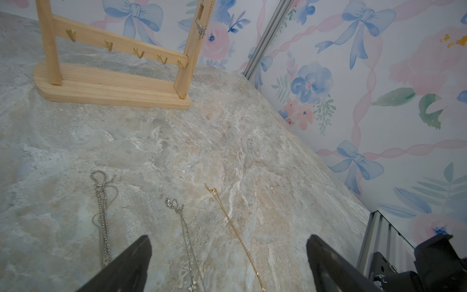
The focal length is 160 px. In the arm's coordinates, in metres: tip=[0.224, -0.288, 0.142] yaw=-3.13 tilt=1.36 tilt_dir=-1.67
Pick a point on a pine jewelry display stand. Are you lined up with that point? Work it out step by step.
Pine jewelry display stand: at (65, 82)
Going straight down, the gripper lands at: (173, 290)
Error right in the picture ≈ -0.235 m
Error up in the picture ≈ 0.222 m
Picture right, in the arm's axes = (cos(yaw), sin(yaw)) = (cos(-3.13), sin(-3.13)) = (-1.000, -0.012)
Picture up, in the arm's axes = (-sin(yaw), cos(yaw)) = (0.012, -1.000)
Move = error right × picture right + error up × picture up = -0.235 × (-1.000, -0.012) + 0.222 × (0.012, -1.000) = (0.238, -0.219) m
Goal = tip + move = (0.224, -0.288) + (0.238, -0.219) = (0.462, -0.507) m
Length of the move = √(0.238² + (-0.219)²) = 0.323 m
Lined up (within 0.02 m)? 0.323 ≥ 0.02, so no
